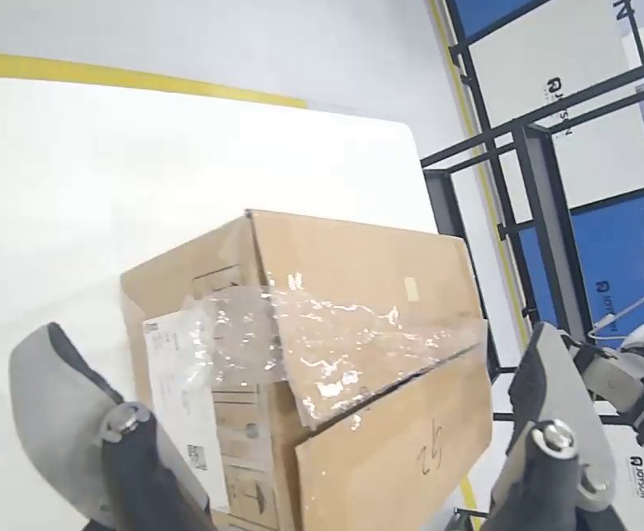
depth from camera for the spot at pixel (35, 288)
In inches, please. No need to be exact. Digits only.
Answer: 10
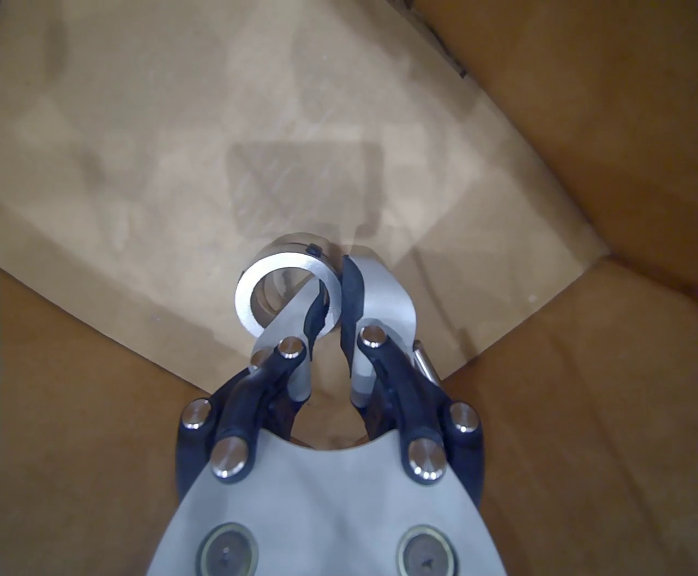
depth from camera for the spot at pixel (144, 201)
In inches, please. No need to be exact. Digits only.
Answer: 5
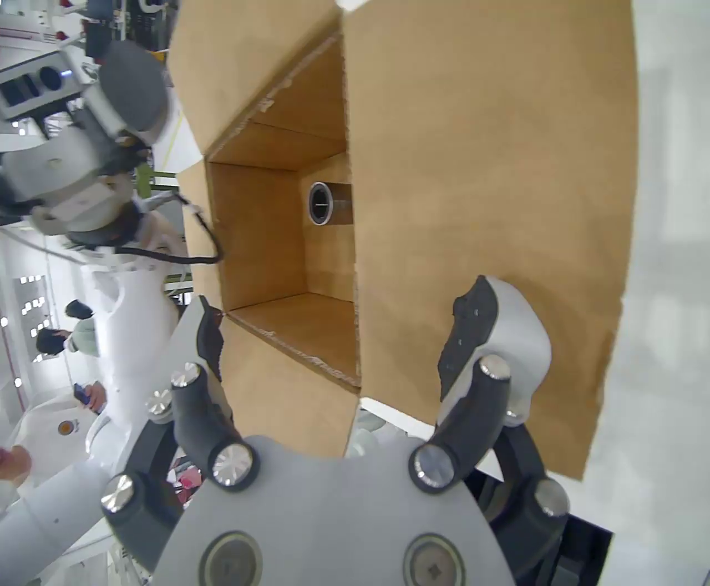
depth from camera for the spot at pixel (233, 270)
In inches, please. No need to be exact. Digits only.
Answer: 16
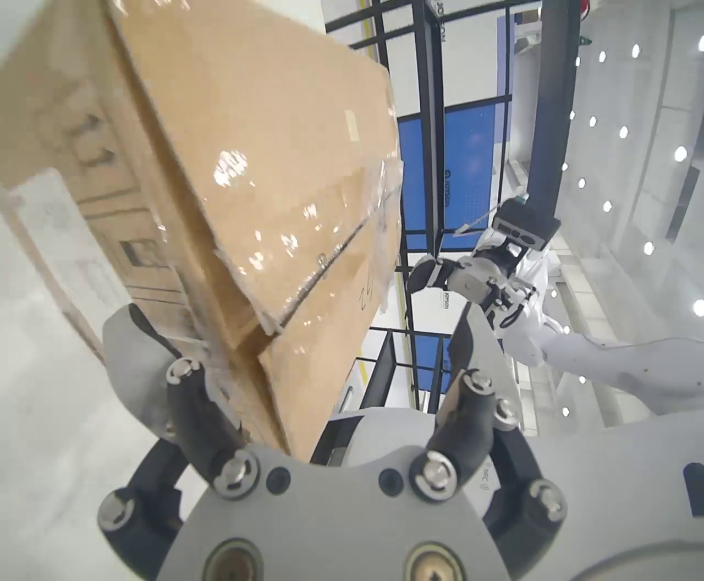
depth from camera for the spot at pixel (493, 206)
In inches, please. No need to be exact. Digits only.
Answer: 107
